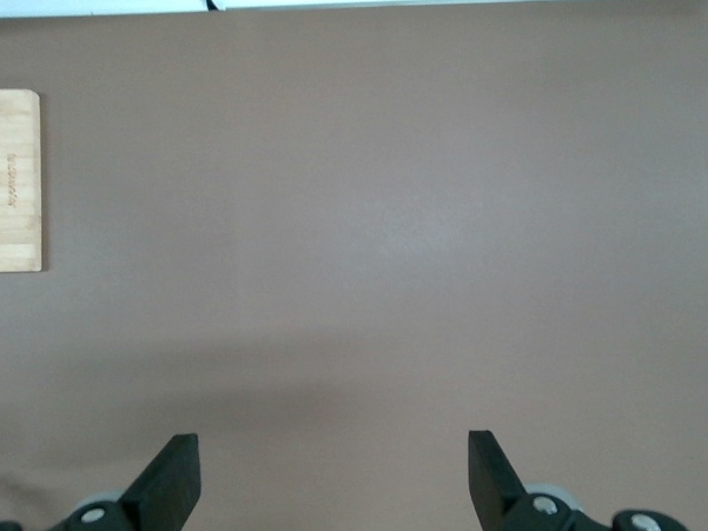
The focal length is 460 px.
> If you stretched a string from point x=474, y=411 straight to point x=44, y=354, how long would it be? Answer in a sentence.
They're about 23.1 in apart.
> Tell me if point x=474, y=411 is nearer to the camera than 9.8 in.
No.
> Find the distance between point x=99, y=60 and the camera. Tell me briefly.
Maybe 24.6 in.
